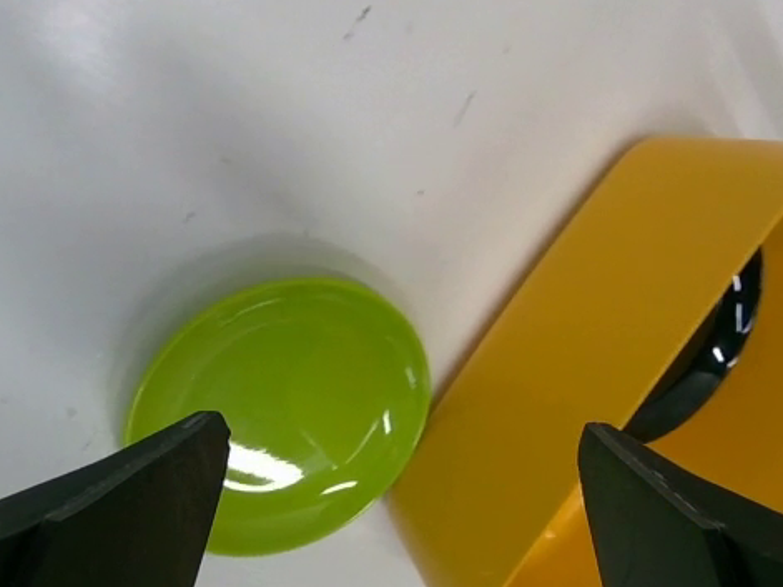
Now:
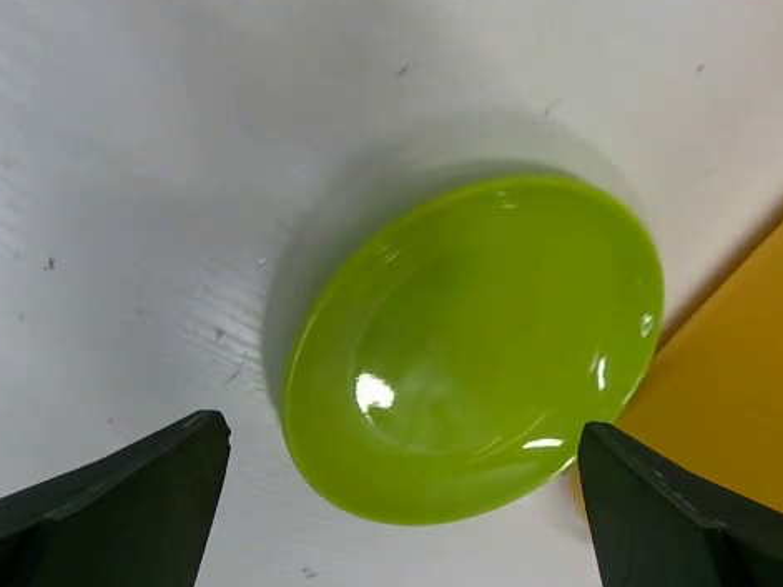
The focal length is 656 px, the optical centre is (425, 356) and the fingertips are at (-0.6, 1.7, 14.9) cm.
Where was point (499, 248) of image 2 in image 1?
[289, 329]
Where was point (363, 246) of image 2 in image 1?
[179, 332]
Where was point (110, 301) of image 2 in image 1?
out of view
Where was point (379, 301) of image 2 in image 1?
[197, 375]
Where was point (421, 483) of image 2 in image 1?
[246, 519]
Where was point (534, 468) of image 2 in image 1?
[337, 506]
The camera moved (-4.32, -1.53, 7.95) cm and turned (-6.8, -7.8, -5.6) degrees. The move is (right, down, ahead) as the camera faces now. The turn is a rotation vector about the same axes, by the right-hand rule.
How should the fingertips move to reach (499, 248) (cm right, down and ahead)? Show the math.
In image 1: (289, 329)
Lens distortion: small
With the camera's turn undone = (289, 329) rotated by (6.8, 7.8, 5.6) degrees = (386, 243)
Shift in x = 386 - 499 = -113 px
Pixels from centre = 386 - 425 = -39 px
Depth = (focal length * move right - pixels from centre * move ahead) / shift = (656 * (-4.32) - (-39) * 7.95) / (-113) = (-2833.92 - (-310.05)) / (-113) = -2523.87 / (-113) = 22.3 cm
Right of the camera = (x - centre x) * depth / focal length = (499 - 425) * 22.3 / 656 = 2.5 cm
Down from the camera = (y - centre y) * depth / focal length = (248 - 356) * 22.3 / 656 = -3.7 cm
Offset = (right, down, depth) - fingertips = (2.5, -3.7, 22.3) - (-0.6, 1.7, 14.9) = (3.1, -5.4, 7.4) cm
Is that point where the fingertips would close? no
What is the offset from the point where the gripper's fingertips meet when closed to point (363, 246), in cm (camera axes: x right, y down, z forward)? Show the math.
In image 1: (179, 332)
Lens distortion: small
With the camera's turn undone = (179, 332) rotated by (6.8, 7.8, 5.6) degrees = (281, 237)
Shift in x = 281 - 363 = -82 px
Pixels from centre = 281 - 425 = -144 px
Depth = (focal length * move right - pixels from centre * move ahead) / shift = (656 * (-4.32) - (-144) * 7.95) / (-82) = (-2833.92 - (-1144.8)) / (-82) = -1689.12 / (-82) = 20.6 cm
Right of the camera = (x - centre x) * depth / focal length = (363 - 425) * 20.6 / 656 = -1.9 cm
Down from the camera = (y - centre y) * depth / focal length = (246 - 356) * 20.6 / 656 = -3.5 cm
Offset = (right, down, depth) - fingertips = (-1.9, -3.5, 20.6) - (-0.6, 1.7, 14.9) = (-1.3, -5.2, 5.7) cm
Is that point where the fingertips would close? no
